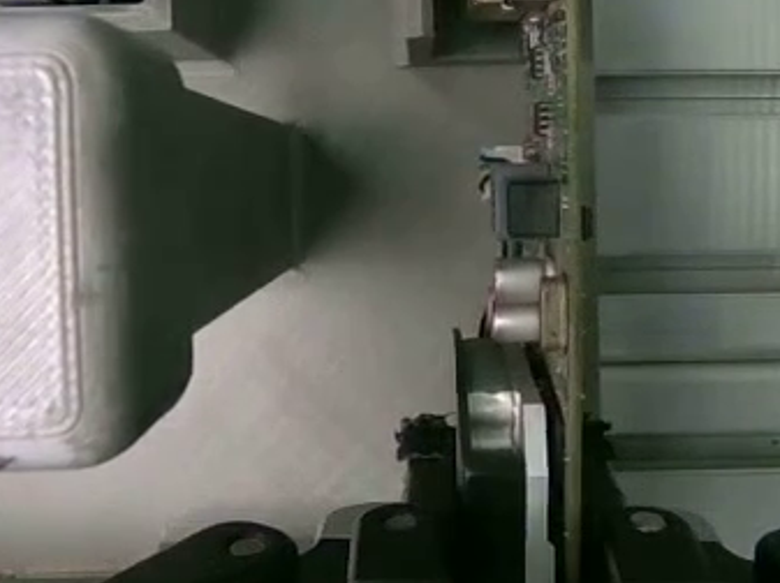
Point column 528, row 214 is 0.070 m above the tabletop.
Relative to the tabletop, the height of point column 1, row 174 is 0.143 m.
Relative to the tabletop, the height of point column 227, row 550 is 0.097 m.
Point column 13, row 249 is 0.143 m above the tabletop.
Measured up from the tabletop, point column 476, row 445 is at 0.076 m.
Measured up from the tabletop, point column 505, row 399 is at 0.072 m.
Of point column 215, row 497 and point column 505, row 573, point column 215, row 497 is lower.
